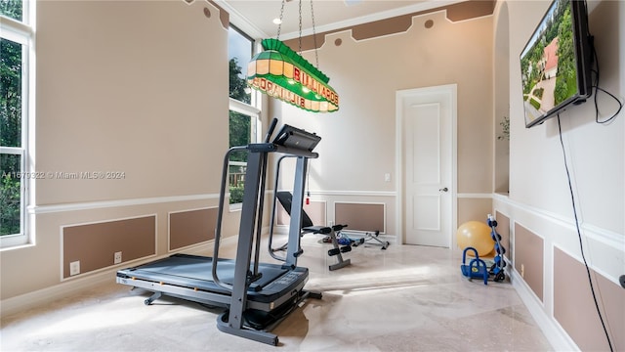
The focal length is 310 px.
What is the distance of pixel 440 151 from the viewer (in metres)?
5.11

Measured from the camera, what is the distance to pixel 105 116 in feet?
11.0

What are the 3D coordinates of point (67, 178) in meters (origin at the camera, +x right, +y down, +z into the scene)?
(-2.41, 0.02, 3.03)

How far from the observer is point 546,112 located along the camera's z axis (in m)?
2.09

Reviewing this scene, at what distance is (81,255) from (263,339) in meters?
2.27

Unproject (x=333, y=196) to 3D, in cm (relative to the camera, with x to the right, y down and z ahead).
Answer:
(40, 38, 580)

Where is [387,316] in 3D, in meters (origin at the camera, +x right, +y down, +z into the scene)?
(0.63, 1.18, 2.58)

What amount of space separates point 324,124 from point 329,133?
20cm

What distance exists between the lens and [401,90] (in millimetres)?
5281

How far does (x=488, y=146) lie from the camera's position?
15.5ft

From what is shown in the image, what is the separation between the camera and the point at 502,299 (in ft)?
9.56

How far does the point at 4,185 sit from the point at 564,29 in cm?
432

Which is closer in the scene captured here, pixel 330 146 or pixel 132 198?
pixel 132 198

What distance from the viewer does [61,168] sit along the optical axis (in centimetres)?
297

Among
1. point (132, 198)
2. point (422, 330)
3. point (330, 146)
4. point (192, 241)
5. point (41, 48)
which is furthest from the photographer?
point (330, 146)

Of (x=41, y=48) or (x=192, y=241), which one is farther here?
(x=192, y=241)

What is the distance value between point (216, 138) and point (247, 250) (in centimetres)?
314

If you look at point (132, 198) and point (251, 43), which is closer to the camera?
point (132, 198)

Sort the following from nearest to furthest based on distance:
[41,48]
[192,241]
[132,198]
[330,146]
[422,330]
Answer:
[422,330]
[41,48]
[132,198]
[192,241]
[330,146]

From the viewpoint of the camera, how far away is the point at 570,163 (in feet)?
6.23

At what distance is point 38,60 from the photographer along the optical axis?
9.16 ft

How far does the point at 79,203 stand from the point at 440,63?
5.30m

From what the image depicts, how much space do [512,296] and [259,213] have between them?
2.58m
